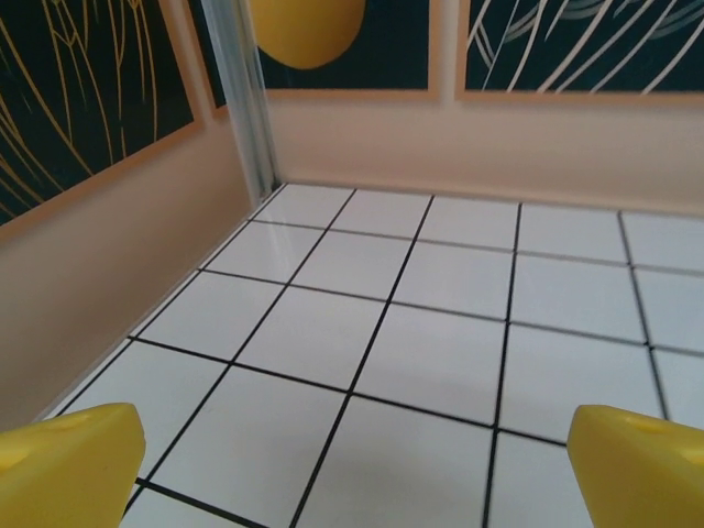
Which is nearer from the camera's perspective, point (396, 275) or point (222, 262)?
point (396, 275)

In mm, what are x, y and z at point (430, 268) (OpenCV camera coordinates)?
(77, 2, 416)

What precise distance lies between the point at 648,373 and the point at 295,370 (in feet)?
0.822

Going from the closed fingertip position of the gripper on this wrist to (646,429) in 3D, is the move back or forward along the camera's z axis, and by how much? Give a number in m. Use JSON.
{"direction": "back", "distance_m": 0.017}

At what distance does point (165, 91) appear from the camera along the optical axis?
461 mm

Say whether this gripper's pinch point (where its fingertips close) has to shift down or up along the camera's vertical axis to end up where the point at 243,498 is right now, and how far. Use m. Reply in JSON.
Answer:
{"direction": "down", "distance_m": 0.103}

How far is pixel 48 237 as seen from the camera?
0.355 m

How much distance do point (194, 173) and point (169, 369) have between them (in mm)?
256

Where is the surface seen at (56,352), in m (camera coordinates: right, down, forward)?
(-0.247, 0.072, 0.363)

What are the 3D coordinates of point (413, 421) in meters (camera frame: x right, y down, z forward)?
(0.042, 0.102, 0.287)

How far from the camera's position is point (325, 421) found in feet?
0.960

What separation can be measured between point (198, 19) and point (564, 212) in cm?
46.3

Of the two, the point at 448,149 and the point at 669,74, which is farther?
the point at 448,149

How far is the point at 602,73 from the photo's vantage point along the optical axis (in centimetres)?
43.1

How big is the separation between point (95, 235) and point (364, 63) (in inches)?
13.59

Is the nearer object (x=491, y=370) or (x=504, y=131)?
(x=491, y=370)

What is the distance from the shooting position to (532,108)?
47.1 centimetres

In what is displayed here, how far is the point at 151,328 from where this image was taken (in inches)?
15.14

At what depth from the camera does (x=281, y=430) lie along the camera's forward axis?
0.290 meters

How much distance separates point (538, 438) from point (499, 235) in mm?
230

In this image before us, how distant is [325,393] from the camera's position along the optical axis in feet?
1.021

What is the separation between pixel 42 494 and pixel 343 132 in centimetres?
54.2

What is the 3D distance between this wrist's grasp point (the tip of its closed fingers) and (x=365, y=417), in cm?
21.0

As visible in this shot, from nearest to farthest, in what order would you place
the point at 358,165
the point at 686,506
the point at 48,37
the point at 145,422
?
1. the point at 686,506
2. the point at 145,422
3. the point at 48,37
4. the point at 358,165

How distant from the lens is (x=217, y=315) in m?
0.390

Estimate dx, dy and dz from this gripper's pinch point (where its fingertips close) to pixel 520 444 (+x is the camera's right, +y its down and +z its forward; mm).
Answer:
(104, 76, 173)

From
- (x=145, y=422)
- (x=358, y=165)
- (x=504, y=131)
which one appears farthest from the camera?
(x=358, y=165)
